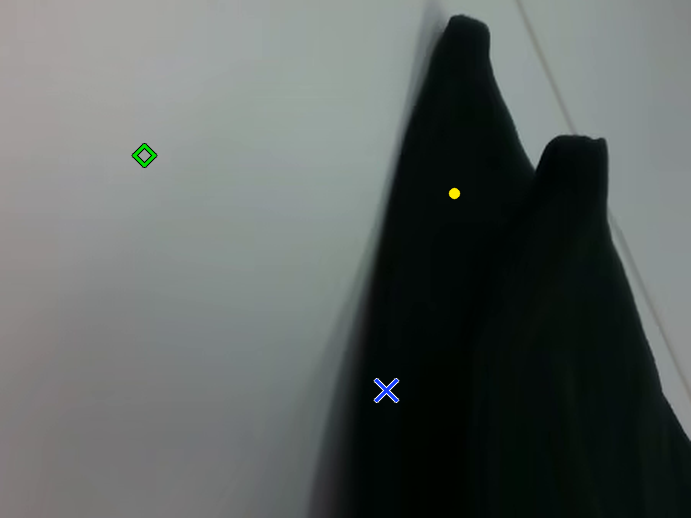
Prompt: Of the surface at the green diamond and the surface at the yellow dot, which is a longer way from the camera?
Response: the surface at the yellow dot

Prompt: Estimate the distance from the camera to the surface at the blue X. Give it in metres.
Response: 0.204 metres

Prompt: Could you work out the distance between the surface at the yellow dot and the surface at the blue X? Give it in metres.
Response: 0.068 metres

